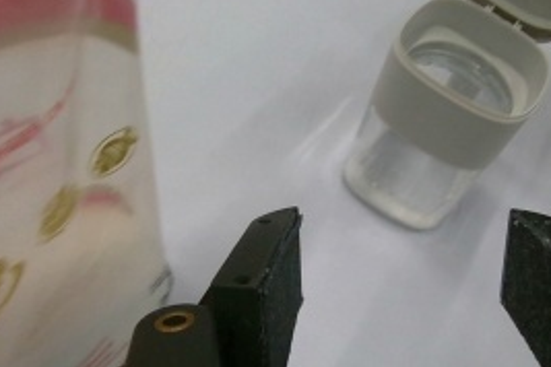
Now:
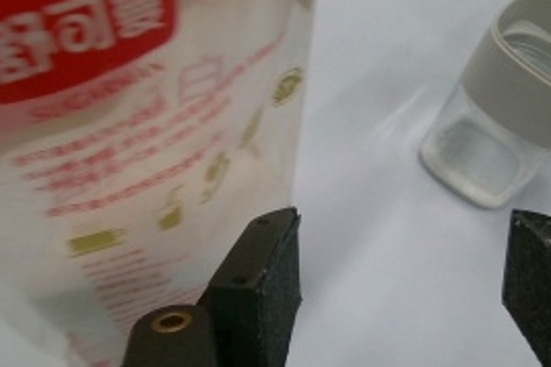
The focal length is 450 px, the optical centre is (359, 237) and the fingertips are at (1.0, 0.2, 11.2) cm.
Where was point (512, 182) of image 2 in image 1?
[444, 201]
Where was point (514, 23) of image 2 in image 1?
[427, 31]
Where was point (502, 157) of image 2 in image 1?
[434, 173]
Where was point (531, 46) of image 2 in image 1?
[449, 53]
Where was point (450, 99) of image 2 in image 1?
[365, 120]
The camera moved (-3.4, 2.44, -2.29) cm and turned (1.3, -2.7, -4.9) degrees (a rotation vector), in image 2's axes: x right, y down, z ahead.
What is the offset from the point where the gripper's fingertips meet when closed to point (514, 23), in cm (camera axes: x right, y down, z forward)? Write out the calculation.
Match in image 1: (427, 31)
Lens distortion: small
Without the rotation = (427, 31) rotated by (-1.3, 2.7, 4.9) degrees = (465, 49)
Shift in x = 465 − 514 = -49 px
Pixels from centre = 465 − 359 = 106 px
Depth = (focal length × move right − pixels from centre × move ahead) ÷ shift = (450 × (-3.4) − 106 × (-2.29)) ÷ (-49) = (-1530 − (-242.74)) ÷ (-49) = -1287.26 ÷ (-49) = 26.3 cm
Right of the camera ≈ 9.2 cm
Down from the camera ≈ -12.6 cm
From the fingertips = (right, down, depth) − fingertips = (9.2, -12.6, 26.3) − (1.0, 0.2, 11.2) = (8.2, -12.8, 15.1) cm
Would the fingertips close on that exact spot? no
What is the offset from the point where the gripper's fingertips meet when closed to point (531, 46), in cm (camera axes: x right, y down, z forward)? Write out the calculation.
Match in image 1: (449, 53)
Lens distortion: small
Without the rotation = (449, 53) rotated by (-1.3, 2.7, 4.9) degrees = (485, 72)
Shift in x = 485 − 531 = -46 px
Pixels from centre = 485 − 359 = 126 px
Depth = (focal length × move right − pixels from centre × move ahead) ÷ shift = (450 × (-3.4) − 126 × (-2.29)) ÷ (-46) = (-1530 − (-288.54)) ÷ (-46) = -1241.46 ÷ (-46) = 27.0 cm
Right of the camera ≈ 10.4 cm
Down from the camera ≈ -11.6 cm
From the fingertips = (right, down, depth) − fingertips = (10.4, -11.6, 27.0) − (1.0, 0.2, 11.2) = (9.4, -11.8, 15.8) cm
Would the fingertips close on that exact spot? no
